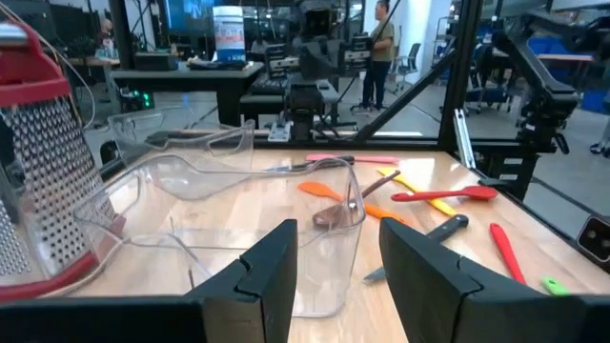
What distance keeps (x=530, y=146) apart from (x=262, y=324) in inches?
35.08

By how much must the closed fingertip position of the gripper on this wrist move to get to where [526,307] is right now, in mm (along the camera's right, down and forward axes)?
(21, 0, -67)

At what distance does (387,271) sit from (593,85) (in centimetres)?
460.0

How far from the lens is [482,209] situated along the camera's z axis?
1.609 feet

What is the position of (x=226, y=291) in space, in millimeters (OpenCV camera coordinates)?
(-16, 23, 60)

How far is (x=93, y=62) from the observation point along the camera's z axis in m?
4.225

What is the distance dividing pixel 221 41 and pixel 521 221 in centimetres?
109.5

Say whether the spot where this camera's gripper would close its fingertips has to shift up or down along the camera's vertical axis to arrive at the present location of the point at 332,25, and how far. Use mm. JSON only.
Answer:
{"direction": "up", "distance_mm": 266}

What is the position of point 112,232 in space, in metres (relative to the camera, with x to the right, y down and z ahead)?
(-0.247, 0.072, 0.389)

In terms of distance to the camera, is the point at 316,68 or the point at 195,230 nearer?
the point at 195,230

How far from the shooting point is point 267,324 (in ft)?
0.209

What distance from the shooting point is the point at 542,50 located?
341.5 cm

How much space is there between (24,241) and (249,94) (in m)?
0.875

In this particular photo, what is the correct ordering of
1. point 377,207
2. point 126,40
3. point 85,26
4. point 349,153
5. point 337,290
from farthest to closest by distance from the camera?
point 85,26, point 126,40, point 349,153, point 377,207, point 337,290

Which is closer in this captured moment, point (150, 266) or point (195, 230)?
point (150, 266)

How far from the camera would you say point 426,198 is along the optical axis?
1.635ft

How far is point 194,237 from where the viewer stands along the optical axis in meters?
0.405

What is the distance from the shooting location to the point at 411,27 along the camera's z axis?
446.5cm

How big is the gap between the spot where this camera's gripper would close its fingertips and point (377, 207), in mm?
397

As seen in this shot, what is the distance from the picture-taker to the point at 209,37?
1.179 meters

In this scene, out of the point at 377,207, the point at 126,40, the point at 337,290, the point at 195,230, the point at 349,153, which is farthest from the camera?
the point at 126,40

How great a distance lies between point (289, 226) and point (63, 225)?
0.329 meters

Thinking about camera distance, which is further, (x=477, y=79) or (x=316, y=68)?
(x=477, y=79)

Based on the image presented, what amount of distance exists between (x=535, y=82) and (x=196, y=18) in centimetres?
106.1

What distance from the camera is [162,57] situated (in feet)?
3.455

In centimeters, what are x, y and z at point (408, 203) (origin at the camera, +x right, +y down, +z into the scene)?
(16.5, 4.6, 50.4)

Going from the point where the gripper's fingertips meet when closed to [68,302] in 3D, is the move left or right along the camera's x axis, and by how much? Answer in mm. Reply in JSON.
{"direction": "left", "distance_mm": 38}
